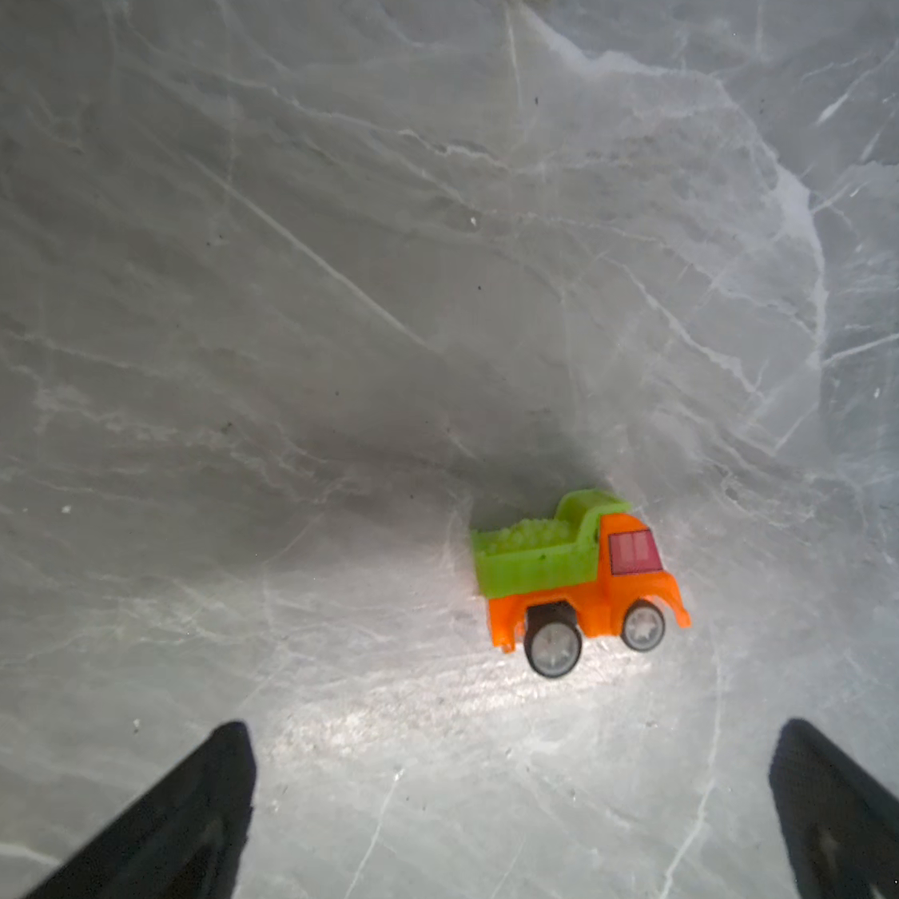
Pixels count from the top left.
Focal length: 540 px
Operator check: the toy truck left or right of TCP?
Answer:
right
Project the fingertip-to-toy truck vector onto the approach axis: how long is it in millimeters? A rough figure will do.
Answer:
about 37 mm
